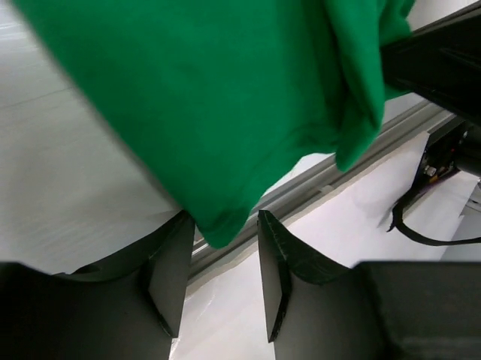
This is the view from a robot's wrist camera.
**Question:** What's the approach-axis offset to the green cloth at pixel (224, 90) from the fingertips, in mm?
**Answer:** 32 millimetres

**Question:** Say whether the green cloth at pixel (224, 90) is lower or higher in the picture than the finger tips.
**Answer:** higher

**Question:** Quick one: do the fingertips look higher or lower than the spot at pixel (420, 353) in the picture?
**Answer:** higher

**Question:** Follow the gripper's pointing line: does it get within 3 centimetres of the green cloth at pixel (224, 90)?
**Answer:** no

